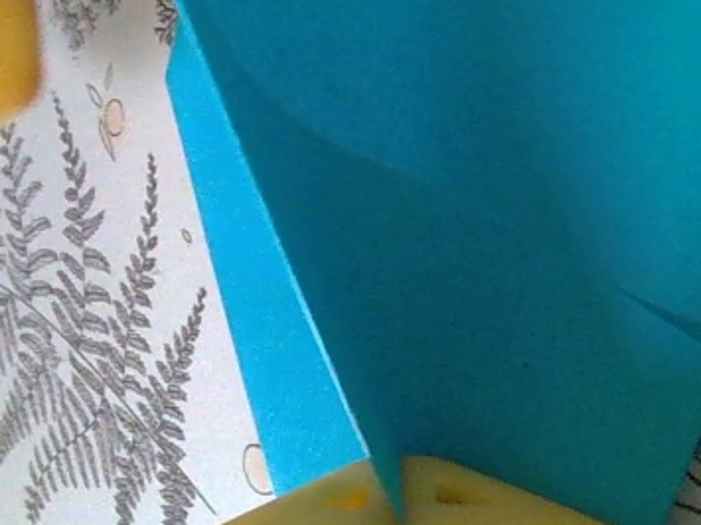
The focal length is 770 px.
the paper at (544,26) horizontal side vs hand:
right
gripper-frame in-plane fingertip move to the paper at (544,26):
right 14 mm; up 55 mm
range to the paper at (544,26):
77 mm
